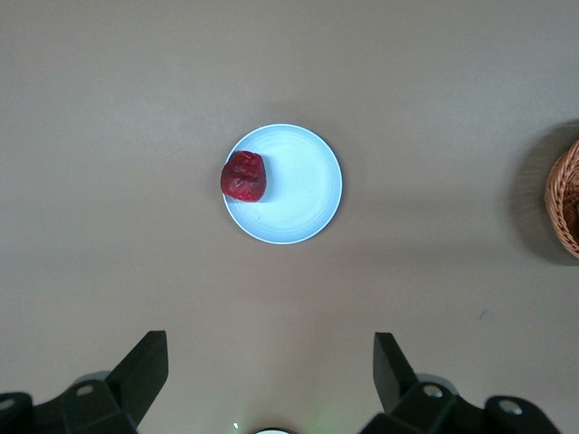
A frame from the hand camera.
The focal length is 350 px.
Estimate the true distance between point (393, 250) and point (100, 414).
Approximately 56.9 cm.

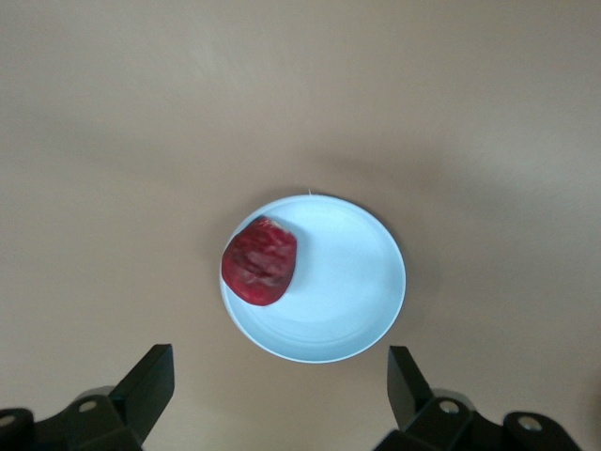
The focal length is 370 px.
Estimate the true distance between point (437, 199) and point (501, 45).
Approximately 15.3 cm.

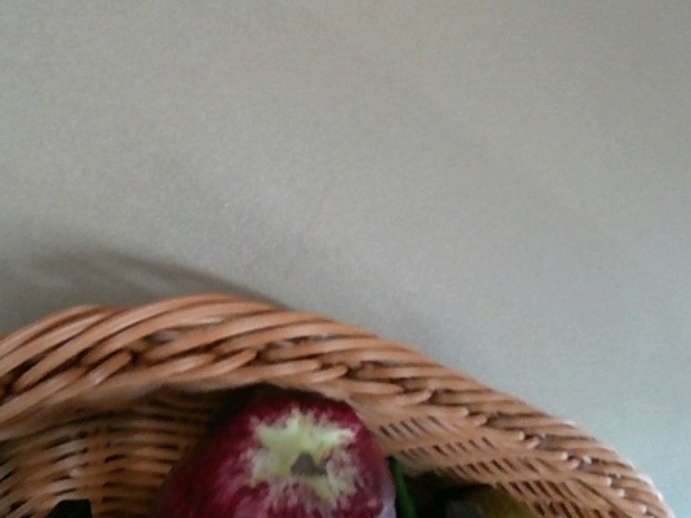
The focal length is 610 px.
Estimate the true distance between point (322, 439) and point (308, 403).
Approximately 1.0 cm.

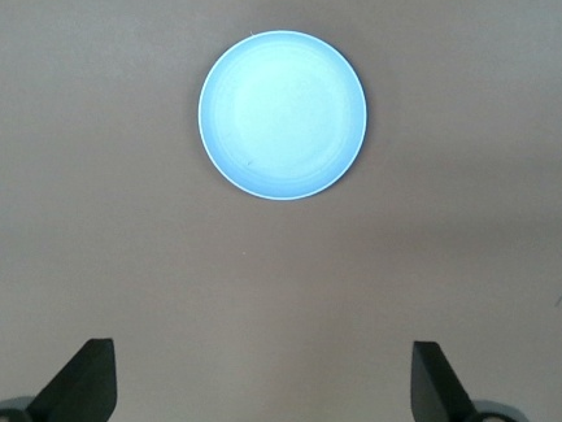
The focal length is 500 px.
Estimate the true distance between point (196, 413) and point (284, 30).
Approximately 51.8 cm.

